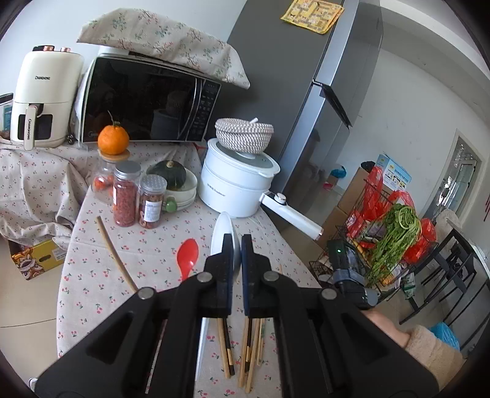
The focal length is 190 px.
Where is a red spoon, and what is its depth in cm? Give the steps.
Pixel: (187, 253)
Endpoints: (176, 259), (197, 259)
Apparent size = 197 - 176 = 21 px
True size ≈ 2.5 cm
Distance from the camera = focal length × true size / apparent size = 190 × 2.5 / 21 = 22.6 cm
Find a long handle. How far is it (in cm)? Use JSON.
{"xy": [288, 213], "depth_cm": 52.5}
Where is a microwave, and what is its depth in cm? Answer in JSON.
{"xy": [159, 100], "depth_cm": 48.8}
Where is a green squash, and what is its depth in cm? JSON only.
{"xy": [171, 170], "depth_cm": 47.6}
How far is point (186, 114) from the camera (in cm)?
58.8
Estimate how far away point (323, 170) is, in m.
1.09
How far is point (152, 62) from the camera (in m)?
0.39
